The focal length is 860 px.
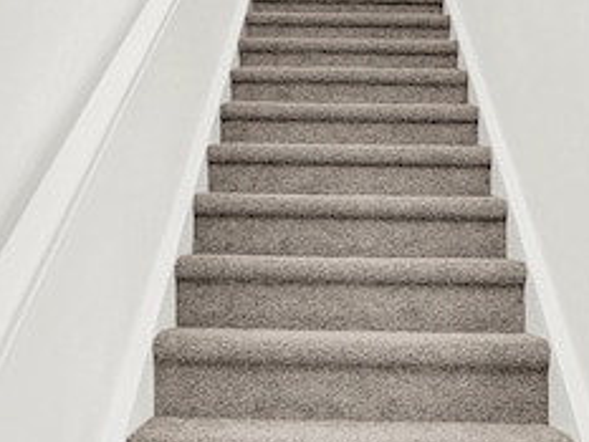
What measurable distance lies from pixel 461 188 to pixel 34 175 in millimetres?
1600

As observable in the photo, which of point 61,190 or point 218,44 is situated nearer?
point 61,190

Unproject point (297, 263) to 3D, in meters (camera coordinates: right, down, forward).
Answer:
(0.01, 0.11, 2.04)

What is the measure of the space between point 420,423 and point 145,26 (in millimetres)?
927

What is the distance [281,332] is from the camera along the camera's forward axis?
1.91 meters

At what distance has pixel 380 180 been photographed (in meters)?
2.46

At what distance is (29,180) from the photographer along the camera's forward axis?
3.57 ft

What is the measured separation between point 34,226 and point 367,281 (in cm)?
119

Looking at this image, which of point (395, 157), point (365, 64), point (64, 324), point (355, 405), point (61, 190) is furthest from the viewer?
point (365, 64)

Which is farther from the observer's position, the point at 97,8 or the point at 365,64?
the point at 365,64

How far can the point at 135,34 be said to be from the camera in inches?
52.8

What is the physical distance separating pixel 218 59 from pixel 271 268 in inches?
40.6

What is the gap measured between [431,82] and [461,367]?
59.3 inches

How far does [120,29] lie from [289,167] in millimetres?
1042

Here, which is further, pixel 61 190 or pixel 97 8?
pixel 97 8

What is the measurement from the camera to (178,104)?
6.98 feet

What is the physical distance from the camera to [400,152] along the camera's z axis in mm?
2477

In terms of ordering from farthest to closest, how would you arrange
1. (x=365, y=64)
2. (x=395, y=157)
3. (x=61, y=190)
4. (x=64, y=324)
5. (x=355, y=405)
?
(x=365, y=64)
(x=395, y=157)
(x=355, y=405)
(x=64, y=324)
(x=61, y=190)

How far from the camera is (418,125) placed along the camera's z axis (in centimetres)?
277

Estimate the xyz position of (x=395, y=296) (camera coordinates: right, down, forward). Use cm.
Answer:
(24, 18, 201)

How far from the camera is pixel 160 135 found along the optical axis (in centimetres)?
191

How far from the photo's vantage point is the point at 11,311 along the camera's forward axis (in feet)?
2.72

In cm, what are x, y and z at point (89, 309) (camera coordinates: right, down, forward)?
(-32, 14, 138)
